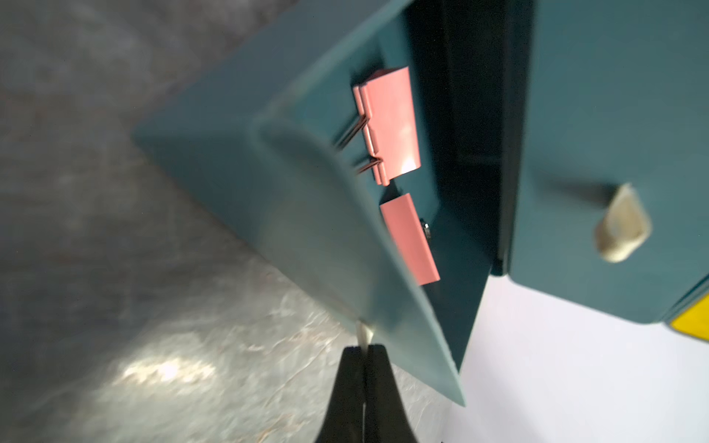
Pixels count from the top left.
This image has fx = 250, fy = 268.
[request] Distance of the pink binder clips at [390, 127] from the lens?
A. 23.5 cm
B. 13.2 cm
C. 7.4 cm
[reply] B
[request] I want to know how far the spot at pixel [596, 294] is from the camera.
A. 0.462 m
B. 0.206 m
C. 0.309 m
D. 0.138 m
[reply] D
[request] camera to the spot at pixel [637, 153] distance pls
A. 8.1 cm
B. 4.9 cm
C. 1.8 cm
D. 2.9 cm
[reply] A
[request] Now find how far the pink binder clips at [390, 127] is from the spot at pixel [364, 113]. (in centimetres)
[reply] 1.6 cm.
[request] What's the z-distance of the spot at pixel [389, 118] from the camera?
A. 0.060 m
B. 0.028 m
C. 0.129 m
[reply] C
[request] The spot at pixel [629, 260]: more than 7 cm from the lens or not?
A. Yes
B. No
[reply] A
